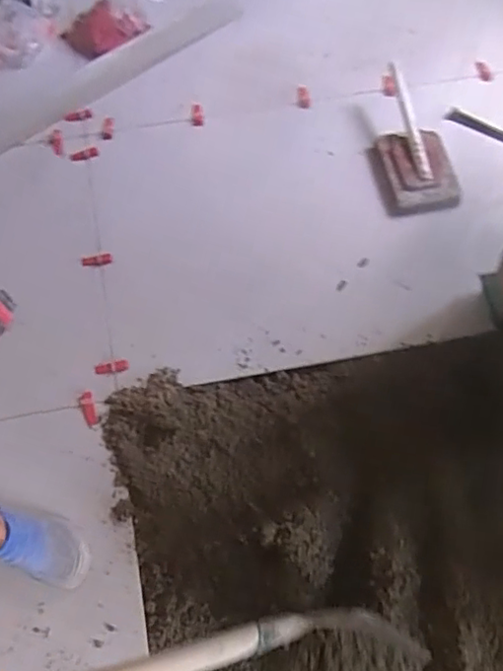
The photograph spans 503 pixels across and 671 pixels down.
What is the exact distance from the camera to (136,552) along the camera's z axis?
3.786 ft

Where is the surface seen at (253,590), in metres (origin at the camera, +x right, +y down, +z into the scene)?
(0.004, 0.484, 1.109)

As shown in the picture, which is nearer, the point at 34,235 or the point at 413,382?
the point at 413,382

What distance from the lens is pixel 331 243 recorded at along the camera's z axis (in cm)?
150.5

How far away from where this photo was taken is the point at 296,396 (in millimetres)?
1294

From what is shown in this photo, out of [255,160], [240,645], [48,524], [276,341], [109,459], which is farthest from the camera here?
[255,160]

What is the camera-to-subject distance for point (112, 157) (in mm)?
1538

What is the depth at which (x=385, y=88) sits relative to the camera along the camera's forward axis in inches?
65.67

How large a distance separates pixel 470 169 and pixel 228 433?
1.06 meters

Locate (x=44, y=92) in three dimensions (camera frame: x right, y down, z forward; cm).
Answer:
(-58.1, -67.6, 170.8)

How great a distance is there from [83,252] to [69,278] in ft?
0.26

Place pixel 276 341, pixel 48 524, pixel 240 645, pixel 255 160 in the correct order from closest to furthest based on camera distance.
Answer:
pixel 240 645, pixel 48 524, pixel 276 341, pixel 255 160

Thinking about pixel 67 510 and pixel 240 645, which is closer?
pixel 240 645

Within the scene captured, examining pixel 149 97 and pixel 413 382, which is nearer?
pixel 413 382

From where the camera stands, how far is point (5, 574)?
1.13 meters

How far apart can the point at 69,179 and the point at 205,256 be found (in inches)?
15.37

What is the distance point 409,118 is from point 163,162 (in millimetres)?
642

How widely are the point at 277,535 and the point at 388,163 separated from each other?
3.076ft

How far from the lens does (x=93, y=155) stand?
1.52 m

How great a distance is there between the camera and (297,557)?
1.12 meters

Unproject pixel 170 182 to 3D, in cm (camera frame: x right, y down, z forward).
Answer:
(-21.0, -38.7, 155.4)

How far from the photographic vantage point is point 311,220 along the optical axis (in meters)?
1.54

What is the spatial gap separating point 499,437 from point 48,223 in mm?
1121
